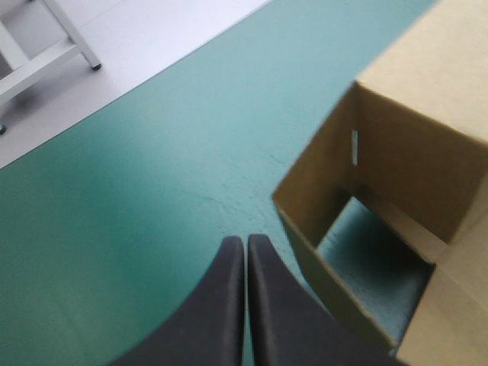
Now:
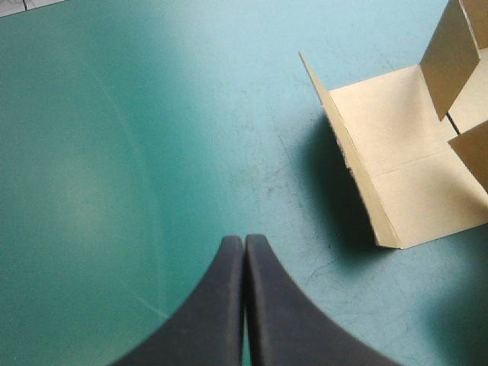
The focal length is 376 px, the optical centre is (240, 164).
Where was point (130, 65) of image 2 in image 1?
[48, 230]
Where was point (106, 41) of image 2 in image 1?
[22, 212]
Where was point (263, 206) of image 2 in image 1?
hidden
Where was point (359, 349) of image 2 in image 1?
on the gripper
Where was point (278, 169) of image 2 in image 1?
hidden
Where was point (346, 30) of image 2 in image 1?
[235, 135]
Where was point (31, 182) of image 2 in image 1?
out of view
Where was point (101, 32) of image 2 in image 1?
[16, 204]
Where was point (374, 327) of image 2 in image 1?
out of view
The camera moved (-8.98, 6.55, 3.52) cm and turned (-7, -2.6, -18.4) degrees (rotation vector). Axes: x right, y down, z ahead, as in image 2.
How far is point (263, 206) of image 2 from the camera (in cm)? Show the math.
Match in image 1: hidden, so can't triangulate
Estimated depth ≈ 36.5 cm
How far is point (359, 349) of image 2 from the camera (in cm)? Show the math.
Match in image 1: it moves with the camera, so can't triangulate
Estimated depth ≈ 6.2 cm
